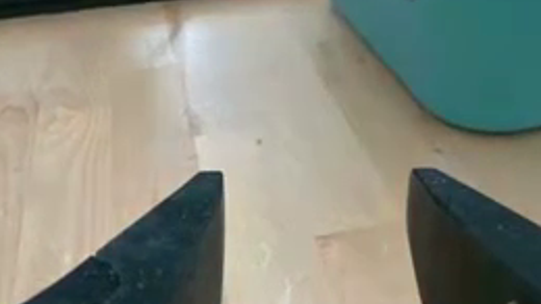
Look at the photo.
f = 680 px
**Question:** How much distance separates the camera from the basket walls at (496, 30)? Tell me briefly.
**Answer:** 0.342 m, roughly.

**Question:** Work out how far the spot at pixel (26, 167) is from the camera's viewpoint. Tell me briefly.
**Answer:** 0.377 m.

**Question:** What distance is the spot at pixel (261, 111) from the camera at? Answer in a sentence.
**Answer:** The depth is 0.419 m.

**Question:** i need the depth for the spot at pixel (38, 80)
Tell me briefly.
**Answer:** Somewhere near 0.457 m.

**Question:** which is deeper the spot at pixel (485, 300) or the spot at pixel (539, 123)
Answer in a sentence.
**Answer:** The spot at pixel (539, 123) is deeper.

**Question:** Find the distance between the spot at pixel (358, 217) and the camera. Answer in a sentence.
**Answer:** The spot at pixel (358, 217) sits about 0.338 m away.

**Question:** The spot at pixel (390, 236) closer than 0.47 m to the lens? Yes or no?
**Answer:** Yes

